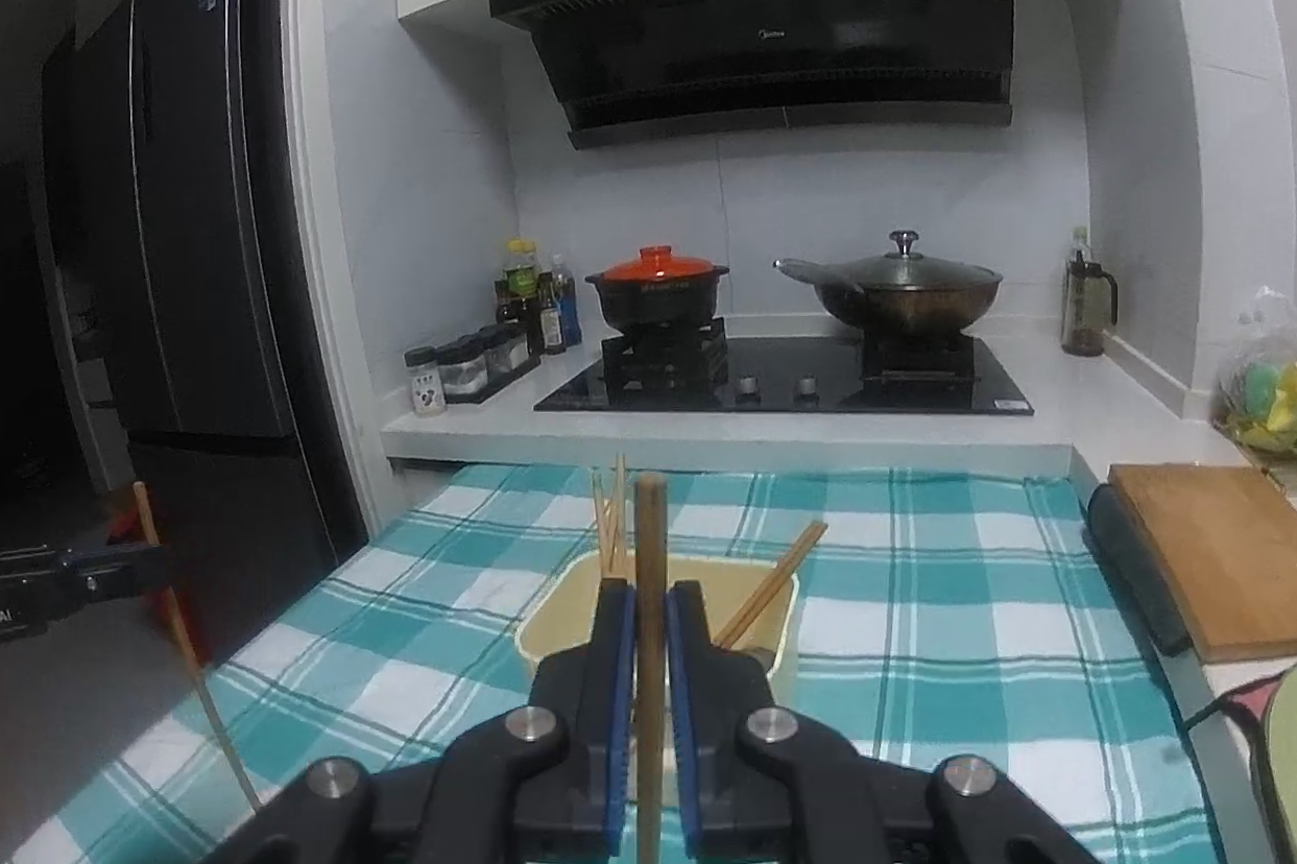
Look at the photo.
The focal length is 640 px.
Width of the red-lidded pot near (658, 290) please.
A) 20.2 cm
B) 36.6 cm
A)
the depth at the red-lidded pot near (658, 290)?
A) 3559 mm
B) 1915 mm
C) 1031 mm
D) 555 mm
C)
